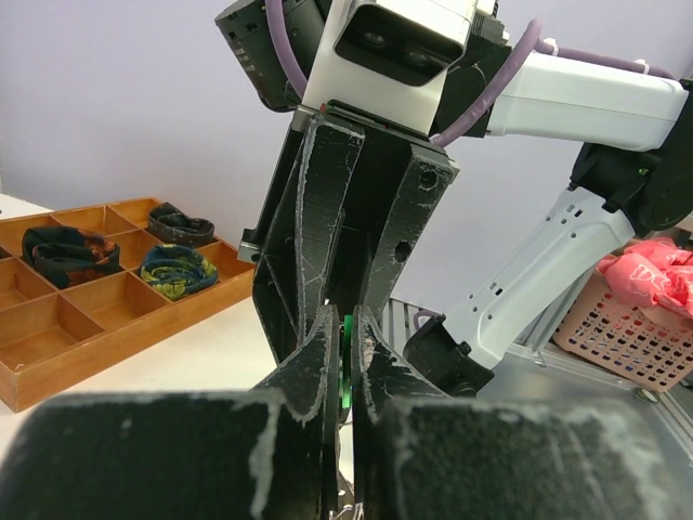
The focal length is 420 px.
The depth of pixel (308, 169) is 0.168 meters.
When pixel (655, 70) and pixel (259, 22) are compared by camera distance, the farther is pixel (655, 70).
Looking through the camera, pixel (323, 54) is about 0.182 meters away.
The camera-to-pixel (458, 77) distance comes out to 0.238 meters.
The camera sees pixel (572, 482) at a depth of 0.030 meters.
